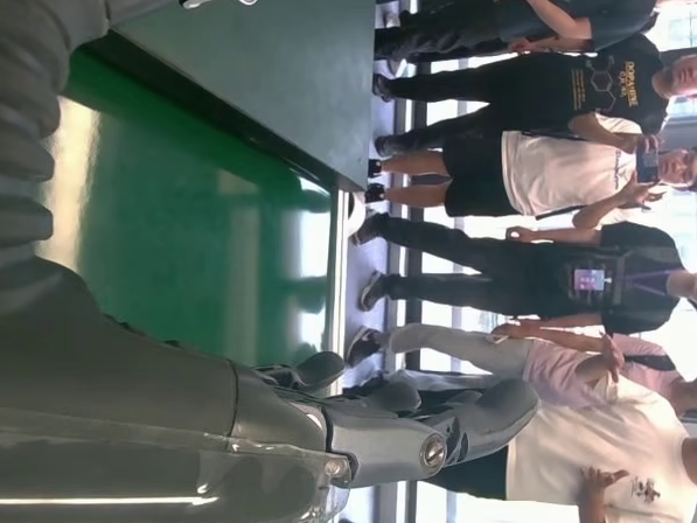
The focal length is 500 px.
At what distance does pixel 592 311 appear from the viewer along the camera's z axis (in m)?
1.502

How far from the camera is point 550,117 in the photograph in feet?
5.050

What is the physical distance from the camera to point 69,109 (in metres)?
0.361

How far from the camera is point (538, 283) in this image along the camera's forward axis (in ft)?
5.208

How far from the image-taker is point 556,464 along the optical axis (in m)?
1.241

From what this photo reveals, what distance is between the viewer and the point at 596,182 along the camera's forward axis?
1.447m

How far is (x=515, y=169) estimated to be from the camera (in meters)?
1.529

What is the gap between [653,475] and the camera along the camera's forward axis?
1.160m

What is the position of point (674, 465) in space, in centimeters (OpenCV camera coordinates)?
(80.8, 50.7, 116.0)

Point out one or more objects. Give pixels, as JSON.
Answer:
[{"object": "belt", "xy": [173, 236]}]
